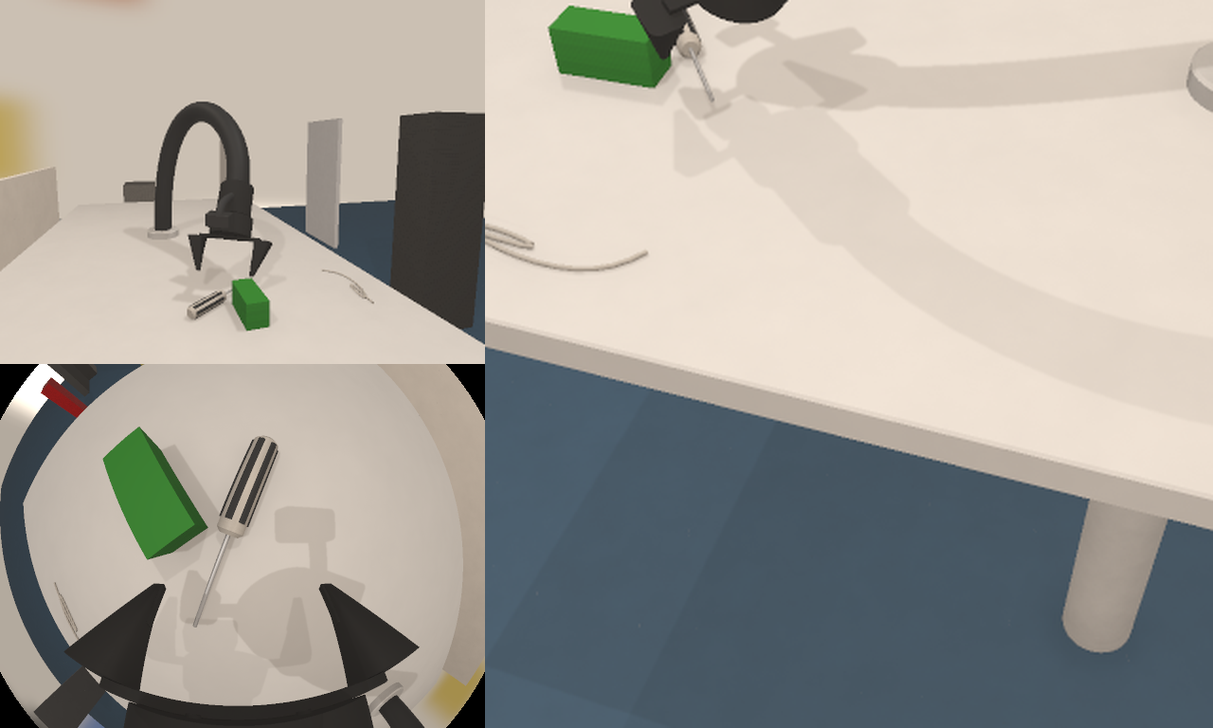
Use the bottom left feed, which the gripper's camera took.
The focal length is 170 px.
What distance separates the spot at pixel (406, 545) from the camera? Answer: 13.4 cm
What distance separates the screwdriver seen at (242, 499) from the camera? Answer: 10.7 cm
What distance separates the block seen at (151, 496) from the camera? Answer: 8.5 cm
